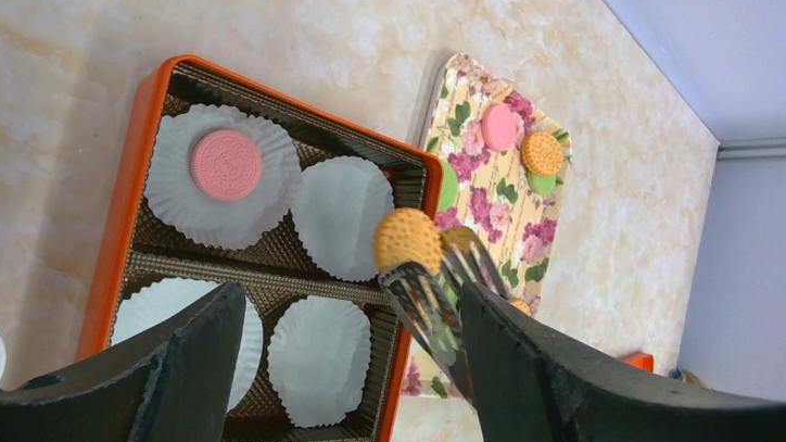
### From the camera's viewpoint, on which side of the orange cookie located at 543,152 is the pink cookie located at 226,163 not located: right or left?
right

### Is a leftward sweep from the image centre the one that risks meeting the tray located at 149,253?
yes

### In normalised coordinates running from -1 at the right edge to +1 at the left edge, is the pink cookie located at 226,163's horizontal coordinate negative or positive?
positive

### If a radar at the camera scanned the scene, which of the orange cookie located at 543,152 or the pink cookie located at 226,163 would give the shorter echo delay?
the pink cookie

